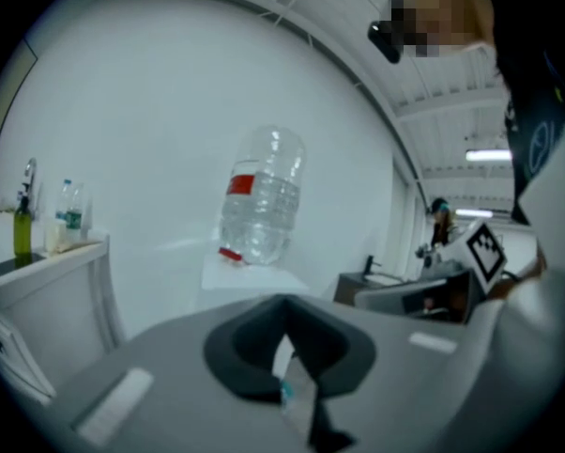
Tell me if point (x=257, y=145) is nearer to the camera than 18 centimeters. True or false?
Answer: False
What's the camera's distance to point (x=188, y=147)?
Answer: 50.4 centimeters or so.
For the log: distance between point (x=287, y=277) and point (x=188, y=147)?
Answer: approx 66.9 centimeters
What's the 3D distance point (x=219, y=240) to point (x=355, y=177)?
Answer: Around 123.3 centimeters, point to point.
Tell me the distance from the viewpoint to point (x=287, y=277).
Answer: It's roughly 44.4 centimeters from the lens.
Judge whether point (x=371, y=250) lies more than 300 centimeters away from the camera. True or false?
Answer: False
